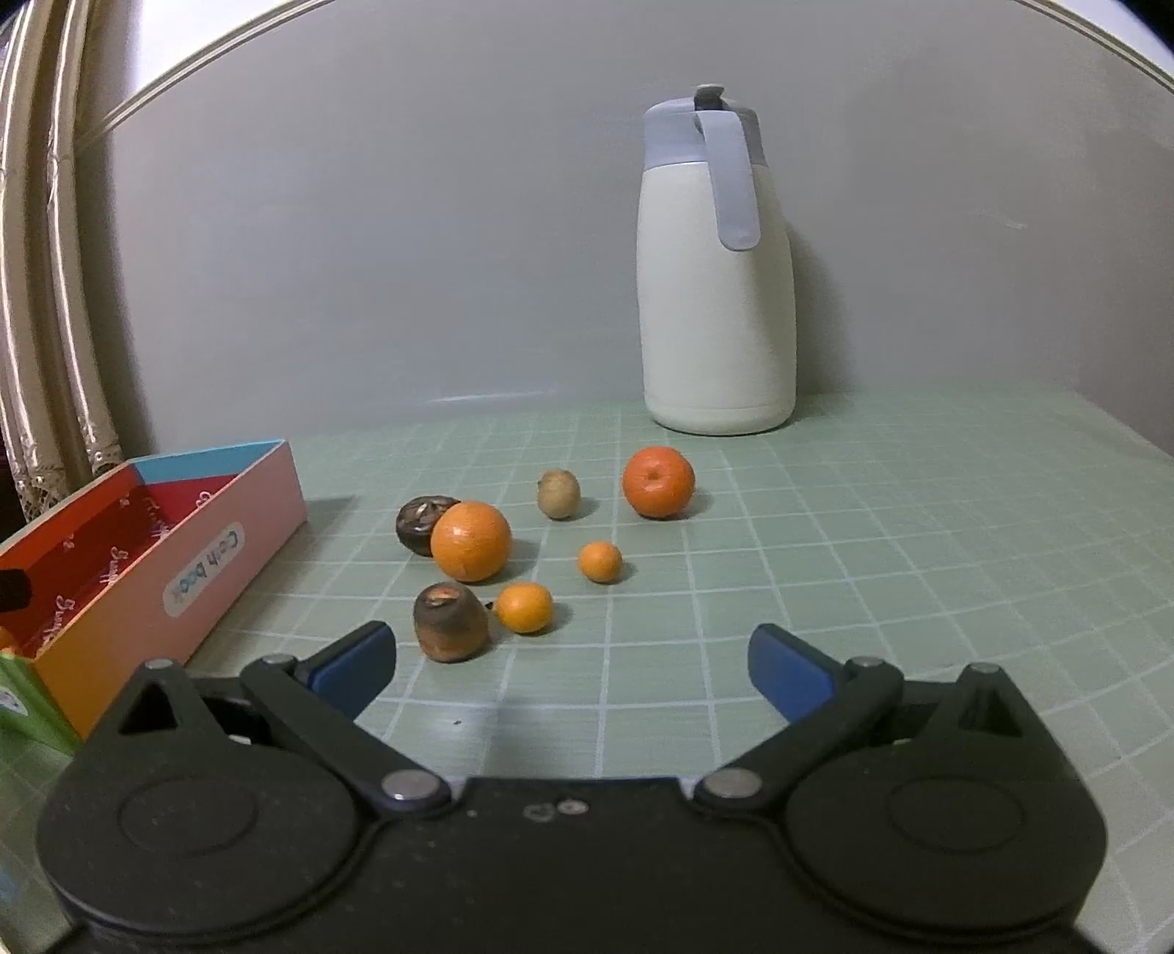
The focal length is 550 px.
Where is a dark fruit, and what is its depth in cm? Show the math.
Pixel: (420, 523)
Edge pixels: (407, 548), (434, 495)
Size in pixels = sqrt((434 - 407)^2 + (548 - 495)^2) = 59 px
Real size: about 3.1 cm
Distance = focal length * real size / size in pixels = 550 * 3.1 / 59 = 28.9 cm
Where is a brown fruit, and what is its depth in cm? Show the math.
Pixel: (450, 621)
Edge pixels: (444, 581), (458, 662)
Size in pixels = sqrt((458 - 444)^2 + (662 - 581)^2) = 82 px
Real size: about 3.1 cm
Distance = focal length * real size / size in pixels = 550 * 3.1 / 82 = 20.8 cm
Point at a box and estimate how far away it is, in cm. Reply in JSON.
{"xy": [219, 557], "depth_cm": 23.3}
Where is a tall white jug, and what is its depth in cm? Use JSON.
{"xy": [715, 293], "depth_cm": 34.6}
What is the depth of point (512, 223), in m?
0.46
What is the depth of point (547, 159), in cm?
43.5
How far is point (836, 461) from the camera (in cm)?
33.5
